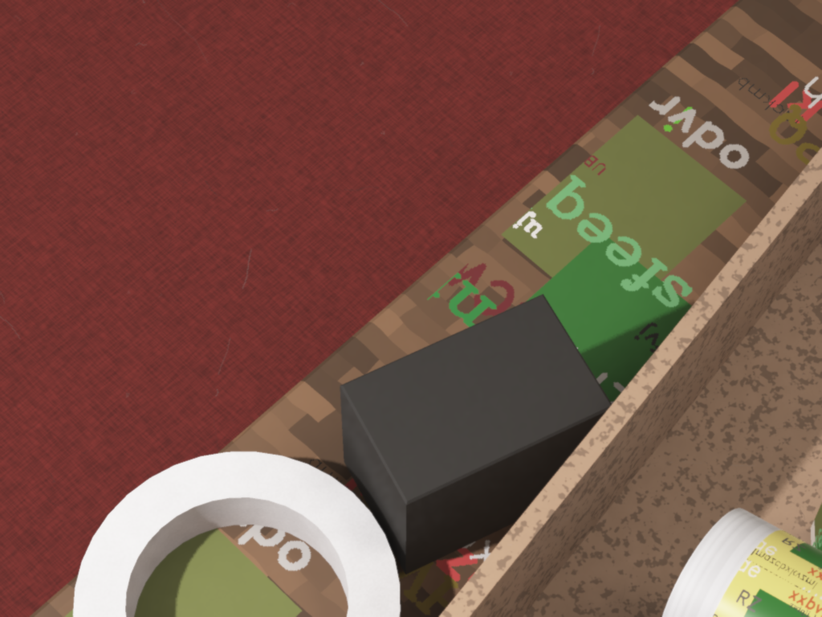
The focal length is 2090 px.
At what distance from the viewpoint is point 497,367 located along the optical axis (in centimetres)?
71.0

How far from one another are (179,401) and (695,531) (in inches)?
30.83

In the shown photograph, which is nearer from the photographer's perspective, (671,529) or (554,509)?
(554,509)

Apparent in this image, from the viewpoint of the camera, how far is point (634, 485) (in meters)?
0.75

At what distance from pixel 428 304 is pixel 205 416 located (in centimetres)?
70.4

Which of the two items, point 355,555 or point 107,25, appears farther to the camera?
point 107,25

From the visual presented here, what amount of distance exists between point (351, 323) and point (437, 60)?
242mm

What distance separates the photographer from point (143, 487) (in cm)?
73.0

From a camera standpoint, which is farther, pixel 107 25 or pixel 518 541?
pixel 107 25

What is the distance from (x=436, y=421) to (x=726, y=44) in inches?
9.59

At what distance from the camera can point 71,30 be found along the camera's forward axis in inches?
64.55

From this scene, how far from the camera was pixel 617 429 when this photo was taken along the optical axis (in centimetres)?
68.5

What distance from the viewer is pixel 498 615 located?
0.69 m

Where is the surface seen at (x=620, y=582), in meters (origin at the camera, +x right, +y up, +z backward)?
(0.074, -0.097, -0.736)

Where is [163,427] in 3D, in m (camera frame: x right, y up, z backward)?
(-0.175, -0.084, -1.472)

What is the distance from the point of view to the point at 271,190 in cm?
156.8

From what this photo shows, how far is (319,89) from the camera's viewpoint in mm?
1613
